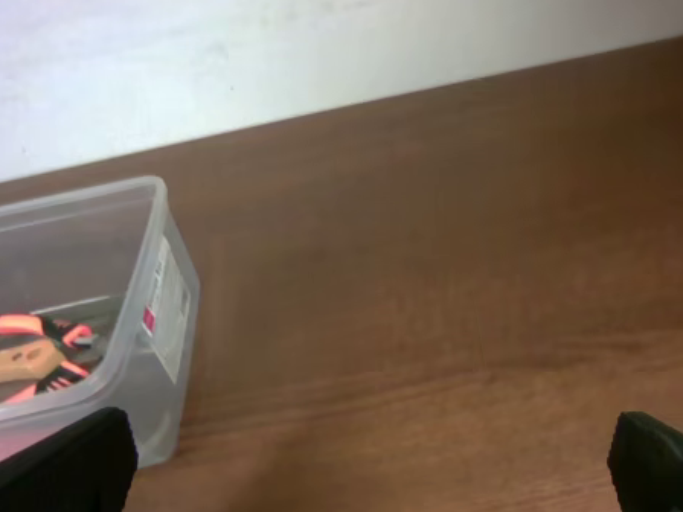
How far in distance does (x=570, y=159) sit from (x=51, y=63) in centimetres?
55.8

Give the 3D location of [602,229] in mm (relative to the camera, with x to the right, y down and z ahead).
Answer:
(210, -21, 383)

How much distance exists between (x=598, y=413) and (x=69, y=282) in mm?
416

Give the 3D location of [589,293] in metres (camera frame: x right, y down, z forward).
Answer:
(0.176, 0.027, 0.340)

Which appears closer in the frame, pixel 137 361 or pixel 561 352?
pixel 137 361

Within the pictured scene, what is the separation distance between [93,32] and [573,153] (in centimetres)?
51.5

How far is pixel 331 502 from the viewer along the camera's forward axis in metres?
0.272

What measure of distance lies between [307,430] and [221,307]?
13.7cm

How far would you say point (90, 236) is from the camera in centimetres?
40.3

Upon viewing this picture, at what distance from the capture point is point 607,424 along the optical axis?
0.271 meters

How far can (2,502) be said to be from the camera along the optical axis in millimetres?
66

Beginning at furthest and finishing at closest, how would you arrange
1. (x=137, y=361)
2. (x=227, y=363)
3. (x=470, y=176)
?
(x=470, y=176) → (x=227, y=363) → (x=137, y=361)

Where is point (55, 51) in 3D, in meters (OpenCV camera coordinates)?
(-0.308, -0.222, 0.549)

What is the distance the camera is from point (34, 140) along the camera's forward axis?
24.13 inches

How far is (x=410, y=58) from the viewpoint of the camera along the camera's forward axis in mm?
593

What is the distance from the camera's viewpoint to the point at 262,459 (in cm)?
29.8

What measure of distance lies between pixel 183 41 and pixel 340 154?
21.7 centimetres

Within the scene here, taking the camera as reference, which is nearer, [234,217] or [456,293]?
[456,293]

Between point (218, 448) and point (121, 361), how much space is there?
9.4 cm

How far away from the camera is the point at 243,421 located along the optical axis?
32.0cm

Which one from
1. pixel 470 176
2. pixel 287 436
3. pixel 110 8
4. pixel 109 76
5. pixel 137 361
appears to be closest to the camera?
pixel 137 361

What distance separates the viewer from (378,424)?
0.982 feet

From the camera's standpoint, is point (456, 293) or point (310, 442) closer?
point (310, 442)
